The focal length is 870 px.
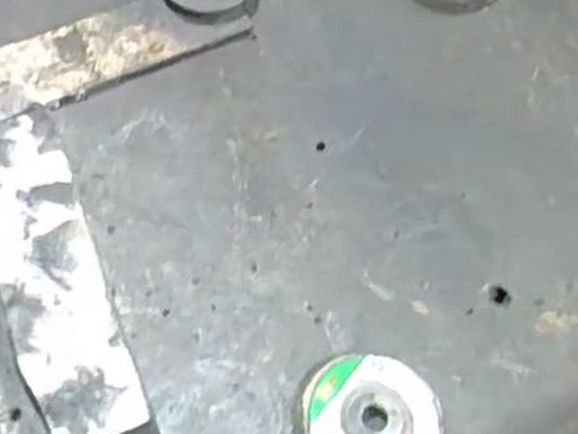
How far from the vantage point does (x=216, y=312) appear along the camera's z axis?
544mm

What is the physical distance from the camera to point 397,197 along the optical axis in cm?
58.8

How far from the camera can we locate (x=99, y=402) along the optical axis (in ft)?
1.597

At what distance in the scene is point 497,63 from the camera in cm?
64.5

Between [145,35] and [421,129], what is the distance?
20.9 cm

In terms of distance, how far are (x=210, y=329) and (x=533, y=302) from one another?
20.6cm

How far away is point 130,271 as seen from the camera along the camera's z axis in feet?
1.811

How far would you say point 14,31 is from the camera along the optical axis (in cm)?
62.0

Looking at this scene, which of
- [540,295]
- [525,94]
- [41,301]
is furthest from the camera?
[525,94]

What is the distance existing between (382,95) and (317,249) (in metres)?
0.133

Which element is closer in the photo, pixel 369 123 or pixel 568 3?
pixel 369 123

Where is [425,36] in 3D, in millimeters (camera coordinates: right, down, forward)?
(102, -134, 653)

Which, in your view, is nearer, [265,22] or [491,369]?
[491,369]

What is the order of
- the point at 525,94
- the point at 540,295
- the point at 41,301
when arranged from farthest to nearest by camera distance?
1. the point at 525,94
2. the point at 540,295
3. the point at 41,301

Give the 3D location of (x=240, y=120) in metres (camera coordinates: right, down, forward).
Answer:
(-0.034, -0.068, 0.610)

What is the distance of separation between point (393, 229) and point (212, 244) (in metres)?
0.119

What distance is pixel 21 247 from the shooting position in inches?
20.81

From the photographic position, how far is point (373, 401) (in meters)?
0.513

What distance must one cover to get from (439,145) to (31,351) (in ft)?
0.992

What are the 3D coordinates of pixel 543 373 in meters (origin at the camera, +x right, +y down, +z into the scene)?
(0.156, 0.095, 0.545)

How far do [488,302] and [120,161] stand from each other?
0.260 meters

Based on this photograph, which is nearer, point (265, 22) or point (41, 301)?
point (41, 301)

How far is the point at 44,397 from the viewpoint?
1.604 feet
